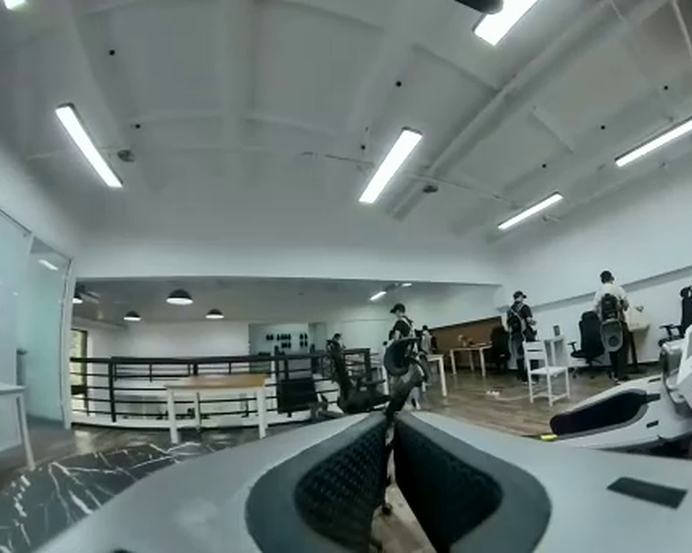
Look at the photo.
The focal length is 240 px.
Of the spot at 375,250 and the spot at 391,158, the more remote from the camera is the spot at 375,250.
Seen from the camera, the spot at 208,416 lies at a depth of 293 cm.
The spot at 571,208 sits 332 cm from the camera.
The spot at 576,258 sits 329 cm from the camera.
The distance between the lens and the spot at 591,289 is 302 cm.
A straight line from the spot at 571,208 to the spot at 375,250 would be 384 cm long.
